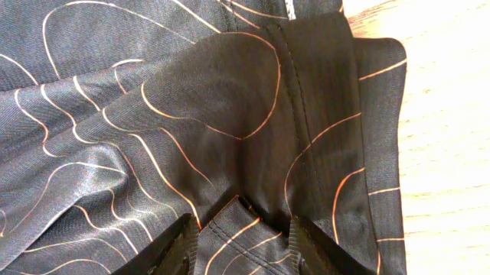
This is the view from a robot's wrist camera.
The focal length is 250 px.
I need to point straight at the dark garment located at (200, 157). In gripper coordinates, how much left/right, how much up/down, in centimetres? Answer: Left 1.7 cm, then up 2.1 cm.
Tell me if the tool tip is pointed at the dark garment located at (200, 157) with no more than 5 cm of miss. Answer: Yes.
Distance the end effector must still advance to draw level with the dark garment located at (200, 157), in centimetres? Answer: About 1.6 cm.
